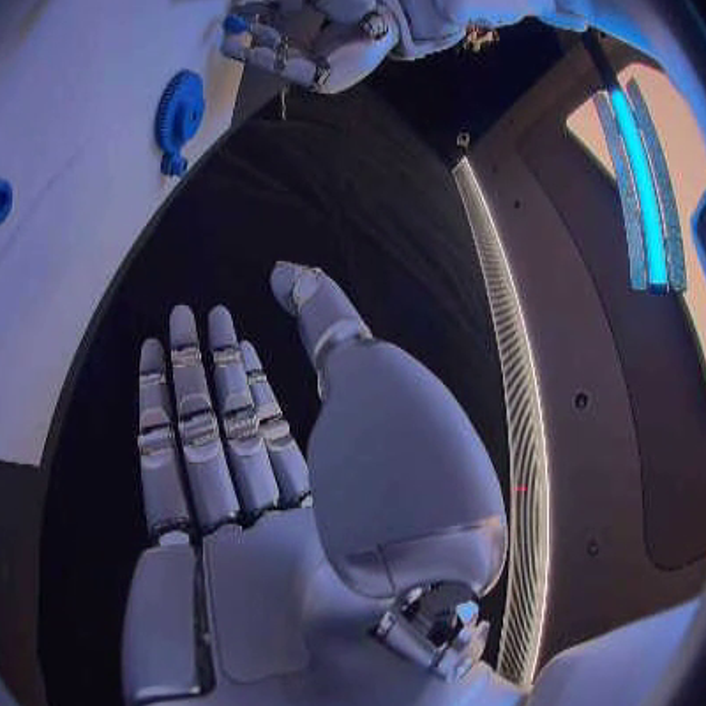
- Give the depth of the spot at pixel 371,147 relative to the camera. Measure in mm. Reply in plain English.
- Seen from the camera, the spot at pixel 371,147 lies at a depth of 1336 millimeters.
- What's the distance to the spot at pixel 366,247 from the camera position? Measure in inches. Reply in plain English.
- The depth of the spot at pixel 366,247 is 38.3 inches.
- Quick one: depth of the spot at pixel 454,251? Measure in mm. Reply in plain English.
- In camera coordinates, the spot at pixel 454,251 has a depth of 1636 millimeters.
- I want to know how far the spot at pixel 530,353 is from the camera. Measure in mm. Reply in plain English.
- Looking through the camera, the spot at pixel 530,353 is about 1466 millimeters away.
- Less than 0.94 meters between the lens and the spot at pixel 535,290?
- no
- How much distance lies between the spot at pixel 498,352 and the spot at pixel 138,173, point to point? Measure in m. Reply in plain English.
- The Euclidean distance from the spot at pixel 498,352 to the spot at pixel 138,173 measures 2.005 meters.
